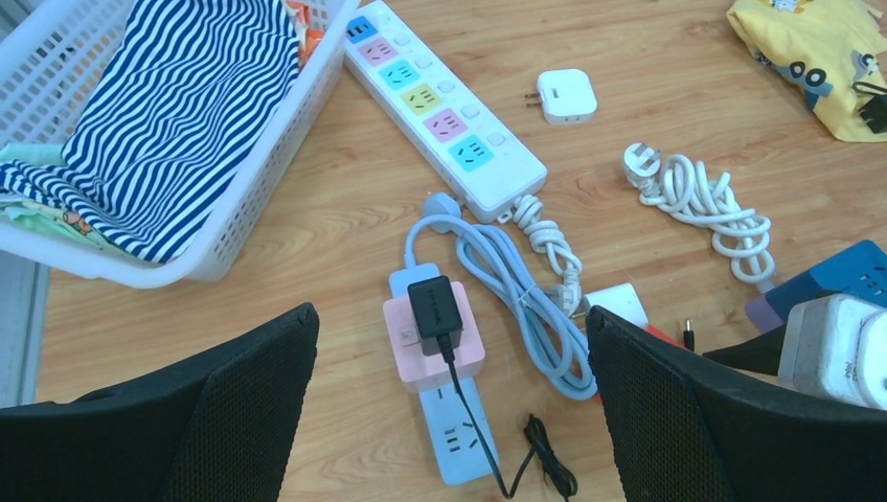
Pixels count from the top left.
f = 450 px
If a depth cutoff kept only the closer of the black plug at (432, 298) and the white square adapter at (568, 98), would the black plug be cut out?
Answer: No.
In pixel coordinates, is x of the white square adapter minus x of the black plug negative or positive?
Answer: Positive.
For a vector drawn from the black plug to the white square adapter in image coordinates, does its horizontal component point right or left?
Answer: Right.
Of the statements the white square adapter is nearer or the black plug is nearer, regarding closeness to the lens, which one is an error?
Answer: The white square adapter is nearer.
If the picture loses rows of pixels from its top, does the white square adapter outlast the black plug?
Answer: No.
